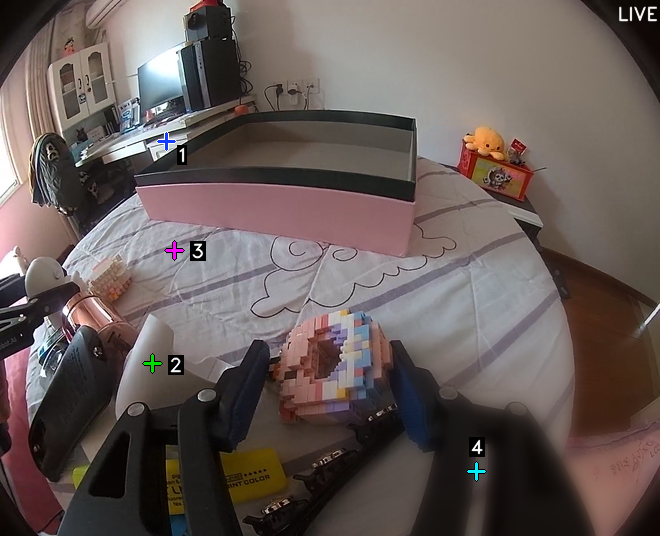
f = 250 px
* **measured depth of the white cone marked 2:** 8 centimeters
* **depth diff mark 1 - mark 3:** 63 centimeters
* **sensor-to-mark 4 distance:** 8 centimeters
